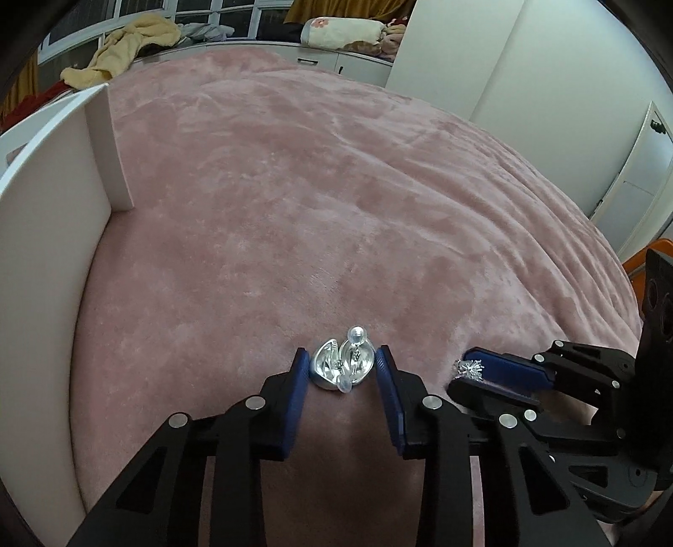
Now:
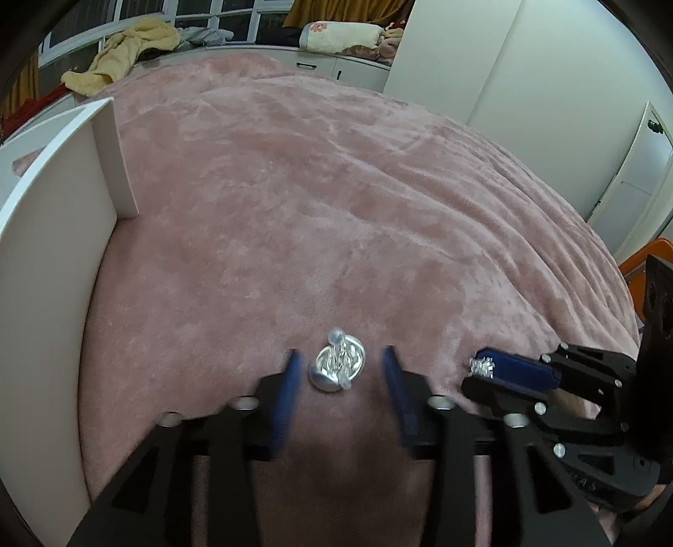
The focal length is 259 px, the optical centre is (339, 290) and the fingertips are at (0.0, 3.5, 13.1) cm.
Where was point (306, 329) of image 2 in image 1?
[310, 330]
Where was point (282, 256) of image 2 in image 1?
[285, 251]
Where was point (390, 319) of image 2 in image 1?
[398, 320]
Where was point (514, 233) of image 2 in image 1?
[522, 230]
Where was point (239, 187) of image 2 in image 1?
[239, 179]
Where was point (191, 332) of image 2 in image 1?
[186, 333]
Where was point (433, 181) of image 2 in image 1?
[440, 176]
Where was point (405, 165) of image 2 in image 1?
[411, 159]
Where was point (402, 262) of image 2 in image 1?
[411, 260]
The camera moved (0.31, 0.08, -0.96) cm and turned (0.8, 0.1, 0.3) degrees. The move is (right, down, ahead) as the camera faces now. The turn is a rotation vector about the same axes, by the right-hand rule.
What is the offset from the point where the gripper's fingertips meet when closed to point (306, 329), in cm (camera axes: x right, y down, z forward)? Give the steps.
In image 1: (310, 330)
Lens distortion: small
Without the rotation = (310, 330) rotated by (-0.8, -0.1, -0.3) degrees = (310, 334)
Disparity in y = 334 − 329 = 5 px, too small to triangulate
Estimated depth ≈ 13.6 cm
Right of the camera = (x − centre x) × depth / focal length = (306 − 339) × 13.6 / 259 = -1.7 cm
Down from the camera = (y − centre y) × depth / focal length = (329 − 290) × 13.6 / 259 = 2.0 cm
Offset = (right, down, depth) − fingertips = (-1.7, 2.0, 13.6) − (0.0, 3.5, 13.1) = (-1.7, -1.5, 0.5) cm
Would the fingertips close on that exact spot? maybe
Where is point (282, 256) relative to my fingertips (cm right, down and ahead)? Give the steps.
In image 1: (285, 251)
Lens distortion: small
Without the rotation = (285, 251) rotated by (-0.8, -0.1, -0.3) degrees = (284, 255)
Disparity in x = 284 − 282 = 2 px, too small to triangulate
Estimated depth ≈ 15.7 cm
Right of the camera = (x − centre x) × depth / focal length = (282 − 339) × 15.7 / 259 = -3.5 cm
Down from the camera = (y − centre y) × depth / focal length = (256 − 290) × 15.7 / 259 = -2.1 cm
Offset = (right, down, depth) − fingertips = (-3.5, -2.1, 15.7) − (0.0, 3.5, 13.1) = (-3.5, -5.6, 2.6) cm
Would the fingertips close on that exact spot? no
